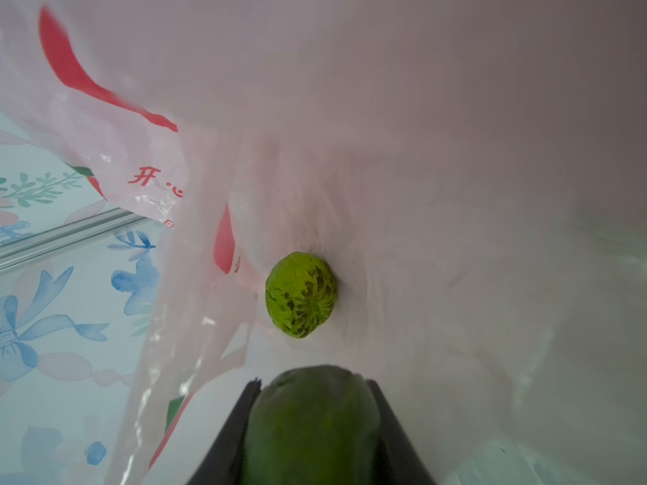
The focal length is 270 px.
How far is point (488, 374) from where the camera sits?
0.538 ft

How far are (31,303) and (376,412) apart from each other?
0.677m

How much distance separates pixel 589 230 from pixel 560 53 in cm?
5.8

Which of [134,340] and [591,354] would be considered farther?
[134,340]

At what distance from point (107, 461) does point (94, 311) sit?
241 mm

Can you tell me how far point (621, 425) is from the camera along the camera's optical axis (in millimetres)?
120

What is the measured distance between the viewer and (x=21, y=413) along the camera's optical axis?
1.350ft

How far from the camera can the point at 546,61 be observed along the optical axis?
0.096m

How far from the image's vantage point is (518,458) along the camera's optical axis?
17.0 cm

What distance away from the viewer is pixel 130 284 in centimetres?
54.0

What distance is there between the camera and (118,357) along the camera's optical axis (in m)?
0.487

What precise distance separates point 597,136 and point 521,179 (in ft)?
0.079

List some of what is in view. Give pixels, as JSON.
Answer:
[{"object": "bumpy green ball", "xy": [300, 294]}, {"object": "green fruit", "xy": [312, 424]}]

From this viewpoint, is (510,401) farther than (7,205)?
No

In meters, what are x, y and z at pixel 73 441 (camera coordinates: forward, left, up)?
(0.421, 0.407, -0.304)

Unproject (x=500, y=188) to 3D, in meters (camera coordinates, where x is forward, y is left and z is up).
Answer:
(0.122, -0.076, 0.022)

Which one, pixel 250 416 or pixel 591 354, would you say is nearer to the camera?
pixel 250 416

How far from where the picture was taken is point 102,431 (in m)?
0.439
